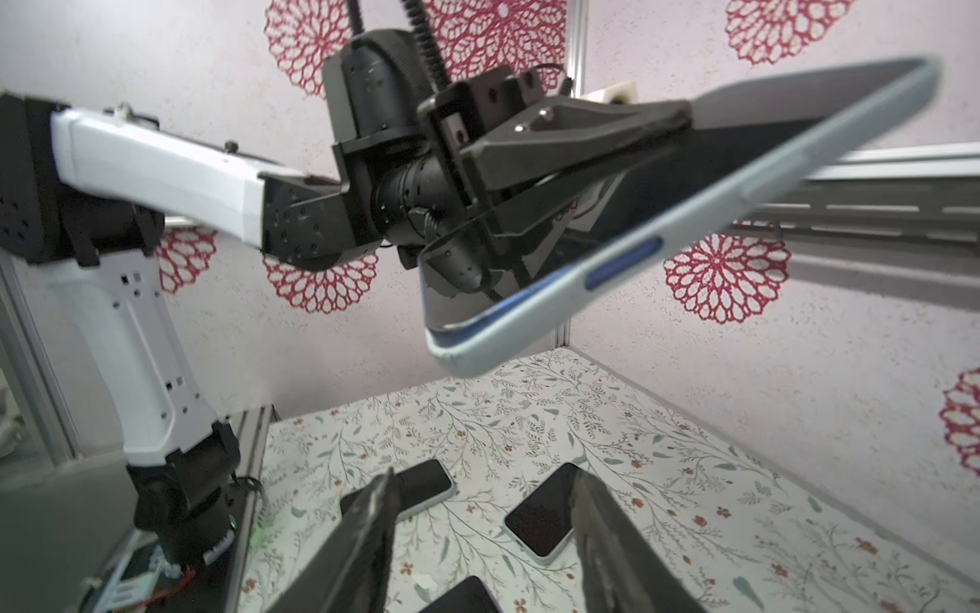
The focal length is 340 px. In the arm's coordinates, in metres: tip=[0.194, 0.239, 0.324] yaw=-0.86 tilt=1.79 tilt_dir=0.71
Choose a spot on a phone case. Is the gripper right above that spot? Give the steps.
Phone case: pixel (471, 352)
Spot straight below the gripper: (483, 493)
Offset right in the image ≈ -0.002 m
Offset up in the image ≈ -0.002 m
Image right, in the arm's axes = (cos(yaw), sin(yaw)) = (cos(-0.86), sin(-0.86)) = (0.652, -0.758)
Image up, in the arm's axes = (-sin(yaw), cos(yaw)) = (0.758, 0.652)
Move = offset right · image right + offset up · image up = -0.002 · (0.652, -0.758) + (-0.002) · (0.758, 0.652) = (-0.003, 0.000) m
Goal = tip + move = (0.194, 0.239) + (-0.003, 0.000) = (0.191, 0.239) m
Length of the move = √((-0.003)² + 0.000²) = 0.003 m
Lined up (within 0.02 m)? 0.003 < 0.02, so yes
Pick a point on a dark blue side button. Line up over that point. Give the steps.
Dark blue side button: pixel (648, 248)
Spot straight below the gripper: (483, 493)
Offset right in the image ≈ 0.041 m
Offset up in the image ≈ 0.003 m
Image right, in the arm's axes = (cos(yaw), sin(yaw)) = (cos(-0.86), sin(-0.86)) = (0.652, -0.758)
Image up, in the arm's axes = (-sin(yaw), cos(yaw)) = (0.758, 0.652)
Move = offset right · image right + offset up · image up = 0.041 · (0.652, -0.758) + 0.003 · (0.758, 0.652) = (0.029, -0.029) m
Goal = tip + move = (0.194, 0.239) + (0.029, -0.029) = (0.223, 0.210) m
Length of the move = √(0.029² + (-0.029)²) = 0.041 m
Already lined up (within 0.02 m)? 0.041 ≥ 0.02, so no
